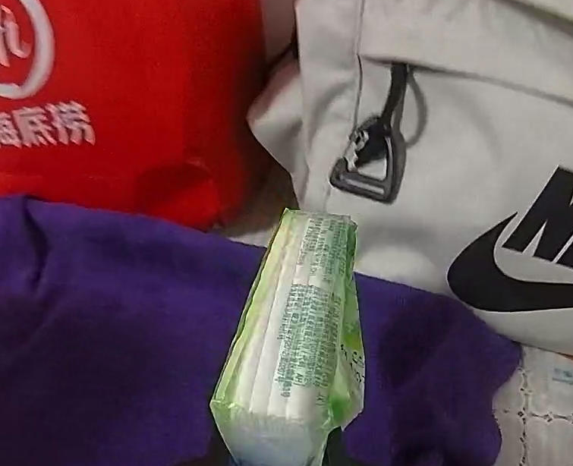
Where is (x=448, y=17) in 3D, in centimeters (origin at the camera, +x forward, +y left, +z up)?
(18.1, -7.0, 9.6)

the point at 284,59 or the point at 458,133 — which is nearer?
the point at 458,133

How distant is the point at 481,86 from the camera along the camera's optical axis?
0.18 m

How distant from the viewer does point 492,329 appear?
20.4 centimetres

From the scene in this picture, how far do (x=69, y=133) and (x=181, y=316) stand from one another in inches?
5.07

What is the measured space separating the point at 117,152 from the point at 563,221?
232mm

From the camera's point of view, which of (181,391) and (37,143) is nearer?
(181,391)

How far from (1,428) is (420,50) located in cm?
27.6

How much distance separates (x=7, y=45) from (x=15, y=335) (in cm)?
17.1

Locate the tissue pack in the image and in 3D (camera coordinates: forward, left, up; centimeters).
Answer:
(297, 341), at (10.0, -0.3, -2.4)

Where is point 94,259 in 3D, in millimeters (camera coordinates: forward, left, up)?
(275, 120, -14)

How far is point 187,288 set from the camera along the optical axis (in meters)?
0.26

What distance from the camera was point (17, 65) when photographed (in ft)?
0.74

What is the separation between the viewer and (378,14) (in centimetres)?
19.6

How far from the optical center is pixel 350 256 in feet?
0.44

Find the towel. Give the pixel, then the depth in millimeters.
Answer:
(39, 381), 219 millimeters

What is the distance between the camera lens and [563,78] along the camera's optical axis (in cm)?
16.8

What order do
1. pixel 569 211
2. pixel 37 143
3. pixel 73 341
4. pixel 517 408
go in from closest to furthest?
pixel 569 211 < pixel 517 408 < pixel 73 341 < pixel 37 143

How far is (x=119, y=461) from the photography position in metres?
0.18
